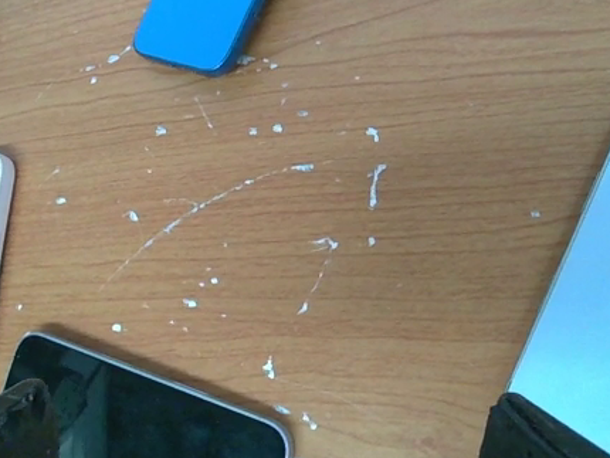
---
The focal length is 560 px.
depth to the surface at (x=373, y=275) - 0.234 meters
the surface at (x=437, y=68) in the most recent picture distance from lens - 0.248 meters
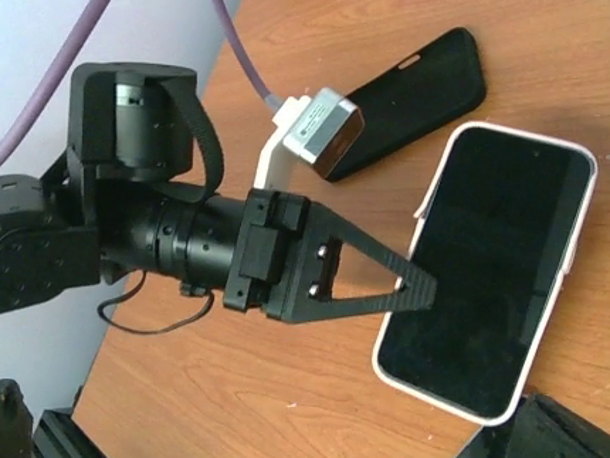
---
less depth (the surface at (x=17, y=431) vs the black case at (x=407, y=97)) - The surface at (x=17, y=431)
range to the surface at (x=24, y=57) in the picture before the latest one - 0.324 meters
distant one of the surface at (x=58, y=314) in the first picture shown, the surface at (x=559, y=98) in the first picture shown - The surface at (x=58, y=314) in the first picture shown
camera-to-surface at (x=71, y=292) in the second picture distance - 0.714 meters
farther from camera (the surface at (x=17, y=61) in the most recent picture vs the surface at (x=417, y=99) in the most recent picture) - The surface at (x=17, y=61) in the most recent picture
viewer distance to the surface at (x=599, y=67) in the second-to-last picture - 0.228 meters
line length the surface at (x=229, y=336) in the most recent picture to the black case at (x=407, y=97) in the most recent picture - 0.254 meters
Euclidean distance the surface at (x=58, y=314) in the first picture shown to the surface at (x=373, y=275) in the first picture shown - 0.161 meters
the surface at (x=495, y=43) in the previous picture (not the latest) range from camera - 0.243 meters
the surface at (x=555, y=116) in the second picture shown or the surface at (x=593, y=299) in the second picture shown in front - The surface at (x=593, y=299) in the second picture shown
